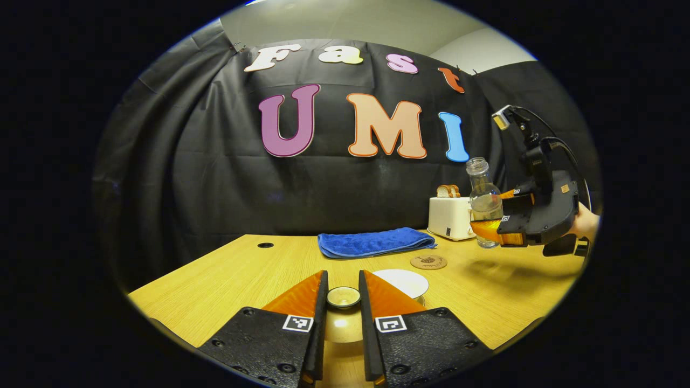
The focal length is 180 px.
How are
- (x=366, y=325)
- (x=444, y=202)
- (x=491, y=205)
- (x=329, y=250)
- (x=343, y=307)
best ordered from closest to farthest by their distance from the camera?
1. (x=366, y=325)
2. (x=343, y=307)
3. (x=491, y=205)
4. (x=329, y=250)
5. (x=444, y=202)

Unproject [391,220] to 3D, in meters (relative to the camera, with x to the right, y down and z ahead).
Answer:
(0.187, 0.098, 0.655)

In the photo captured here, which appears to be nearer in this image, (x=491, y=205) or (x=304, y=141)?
(x=491, y=205)

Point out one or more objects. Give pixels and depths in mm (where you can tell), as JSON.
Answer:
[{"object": "pale plaster wall", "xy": [345, 21]}, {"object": "wooden tabletop", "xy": [232, 269], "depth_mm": 295}]

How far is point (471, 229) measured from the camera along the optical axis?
452mm

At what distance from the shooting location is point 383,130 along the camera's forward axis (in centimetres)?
62.1

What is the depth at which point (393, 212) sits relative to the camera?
2.140 ft

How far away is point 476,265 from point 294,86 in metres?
0.943

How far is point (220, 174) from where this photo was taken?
57.2 centimetres

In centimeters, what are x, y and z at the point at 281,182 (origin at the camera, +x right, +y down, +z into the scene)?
(-23.3, -6.7, 62.0)

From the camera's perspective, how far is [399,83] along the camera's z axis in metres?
0.633

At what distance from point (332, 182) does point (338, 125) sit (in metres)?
0.254

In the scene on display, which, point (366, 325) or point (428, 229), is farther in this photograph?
point (428, 229)

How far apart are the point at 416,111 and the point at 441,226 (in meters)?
0.566

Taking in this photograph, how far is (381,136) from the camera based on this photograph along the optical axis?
0.622 meters

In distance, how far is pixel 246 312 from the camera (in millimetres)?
61

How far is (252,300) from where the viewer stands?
196mm

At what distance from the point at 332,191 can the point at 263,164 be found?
29.5 cm
